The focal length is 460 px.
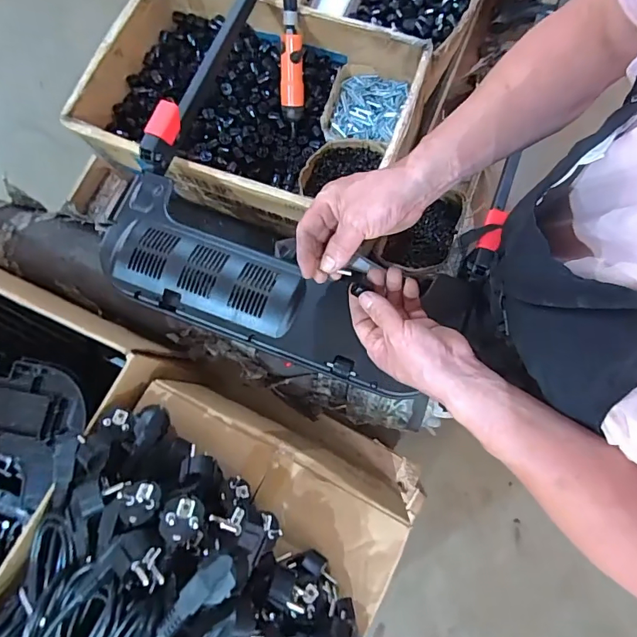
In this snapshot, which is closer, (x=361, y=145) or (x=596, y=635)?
(x=361, y=145)

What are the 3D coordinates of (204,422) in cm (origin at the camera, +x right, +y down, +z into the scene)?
(-12.9, 11.8, 55.0)

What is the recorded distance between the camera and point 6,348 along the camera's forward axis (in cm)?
64.8

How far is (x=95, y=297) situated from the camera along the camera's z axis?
2.233 feet

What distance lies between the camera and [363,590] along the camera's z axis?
497 millimetres

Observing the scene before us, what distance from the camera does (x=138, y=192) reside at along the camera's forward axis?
0.640m

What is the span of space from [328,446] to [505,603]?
96.1 cm

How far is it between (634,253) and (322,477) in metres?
0.380

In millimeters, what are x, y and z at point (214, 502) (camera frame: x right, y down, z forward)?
(-106, 190, 505)

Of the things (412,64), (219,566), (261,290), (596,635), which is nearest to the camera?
(219,566)

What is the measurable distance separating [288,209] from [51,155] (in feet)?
6.034

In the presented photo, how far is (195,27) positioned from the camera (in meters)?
0.861

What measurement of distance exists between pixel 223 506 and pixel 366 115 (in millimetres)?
672

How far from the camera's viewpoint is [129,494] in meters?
0.427

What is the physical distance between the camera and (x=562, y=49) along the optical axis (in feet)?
1.277

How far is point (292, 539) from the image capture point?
525mm

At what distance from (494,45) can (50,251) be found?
938 millimetres

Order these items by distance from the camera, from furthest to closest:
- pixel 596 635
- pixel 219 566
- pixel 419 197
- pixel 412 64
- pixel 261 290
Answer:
pixel 596 635, pixel 412 64, pixel 261 290, pixel 419 197, pixel 219 566

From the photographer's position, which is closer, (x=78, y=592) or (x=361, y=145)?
(x=78, y=592)

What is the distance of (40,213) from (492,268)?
66.7 cm

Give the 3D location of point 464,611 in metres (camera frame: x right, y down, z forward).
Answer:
(0.419, 0.825, 1.328)

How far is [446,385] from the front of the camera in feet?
1.460
